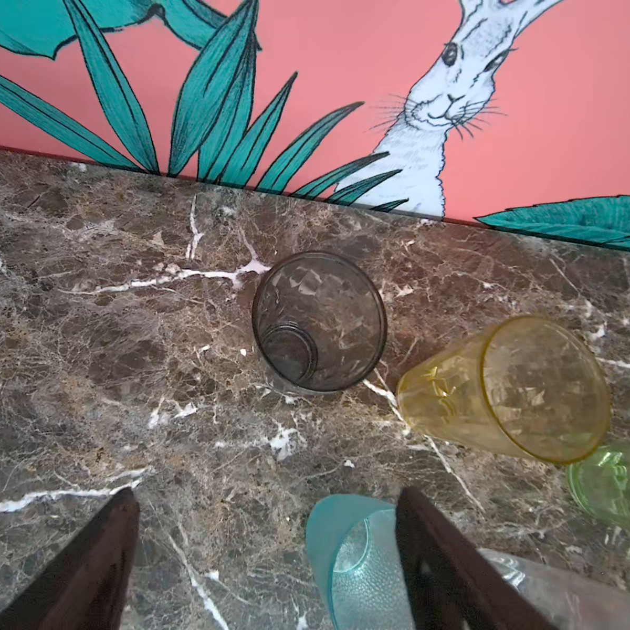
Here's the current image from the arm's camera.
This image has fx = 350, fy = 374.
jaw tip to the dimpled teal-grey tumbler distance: 27 cm
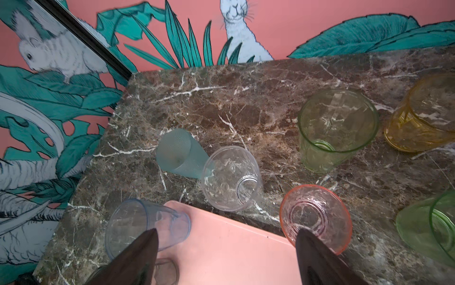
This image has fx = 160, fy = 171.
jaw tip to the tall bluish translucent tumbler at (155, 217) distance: 20 cm
